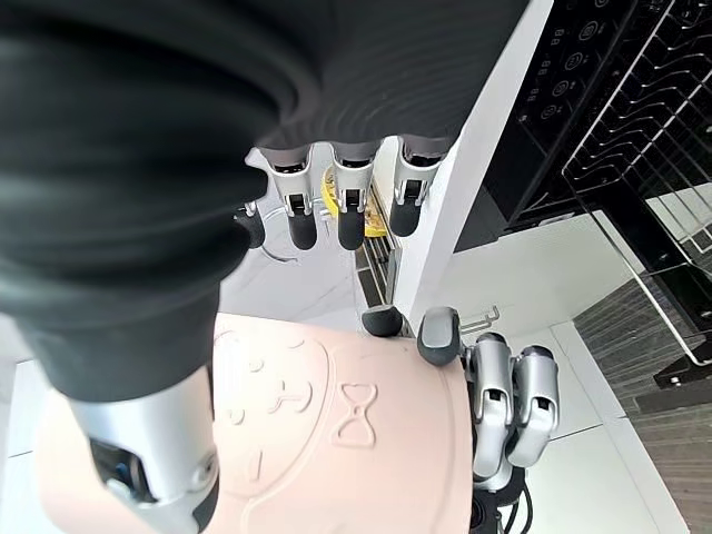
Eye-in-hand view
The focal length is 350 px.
> Give the depth of pixel <323, 137> relative to the camera. Roughly is fine. Reply in plain English.
The depth of pixel <323, 137> is 4 inches.
> Give the depth of pixel <255, 409> relative to the camera. Roughly is fine. Reply in plain English.
The depth of pixel <255, 409> is 6 inches.
> Give the depth of pixel <307, 453> relative to the camera. Roughly is fine. Reply in plain English.
The depth of pixel <307, 453> is 6 inches.
> Give the depth of pixel <466, 475> relative to the camera. Roughly is fine. Reply in plain English.
The depth of pixel <466, 475> is 6 inches.
> Give the depth of pixel <419, 414> relative to the camera. Roughly is fine. Reply in plain English.
The depth of pixel <419, 414> is 6 inches.
> Give the depth of pixel <257, 504> relative to the camera. Roughly is fine. Reply in plain English.
The depth of pixel <257, 504> is 6 inches.
